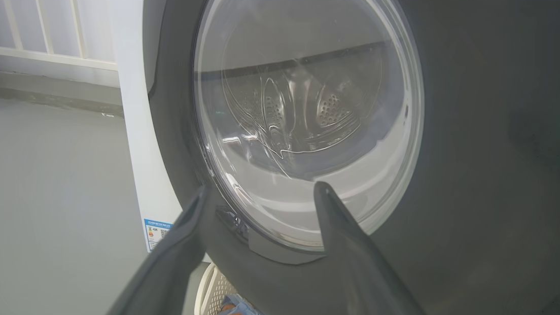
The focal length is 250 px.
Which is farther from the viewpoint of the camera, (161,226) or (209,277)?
(161,226)

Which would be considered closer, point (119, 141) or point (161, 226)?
point (161, 226)

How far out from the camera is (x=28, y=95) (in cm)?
125.0

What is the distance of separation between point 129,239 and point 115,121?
2.732ft

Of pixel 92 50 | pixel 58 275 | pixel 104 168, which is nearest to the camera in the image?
pixel 58 275

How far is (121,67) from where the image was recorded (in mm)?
386

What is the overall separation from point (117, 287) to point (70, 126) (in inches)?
38.23

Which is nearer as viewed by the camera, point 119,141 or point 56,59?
point 119,141

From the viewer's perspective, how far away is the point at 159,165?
46.5 centimetres

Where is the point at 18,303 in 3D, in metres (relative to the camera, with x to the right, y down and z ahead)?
(-0.535, 0.298, 0.457)

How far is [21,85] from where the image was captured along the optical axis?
4.170 feet

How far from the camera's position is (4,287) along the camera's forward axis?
0.478 metres

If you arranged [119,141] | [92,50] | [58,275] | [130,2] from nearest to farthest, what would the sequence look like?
[130,2] < [58,275] < [119,141] < [92,50]

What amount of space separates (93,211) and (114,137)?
50.9 cm

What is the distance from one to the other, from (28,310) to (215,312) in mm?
383

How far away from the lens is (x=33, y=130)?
1038mm

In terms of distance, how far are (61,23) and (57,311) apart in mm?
1355

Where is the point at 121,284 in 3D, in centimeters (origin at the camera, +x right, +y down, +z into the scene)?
(-35.6, 28.7, 53.4)

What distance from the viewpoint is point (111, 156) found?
3.178ft

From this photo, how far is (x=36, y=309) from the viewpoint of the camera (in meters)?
0.457

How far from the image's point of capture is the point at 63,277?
20.59 inches

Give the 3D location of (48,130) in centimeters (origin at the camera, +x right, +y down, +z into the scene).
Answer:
(-103.6, -12.2, 106.1)

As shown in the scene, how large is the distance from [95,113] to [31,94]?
0.362 meters
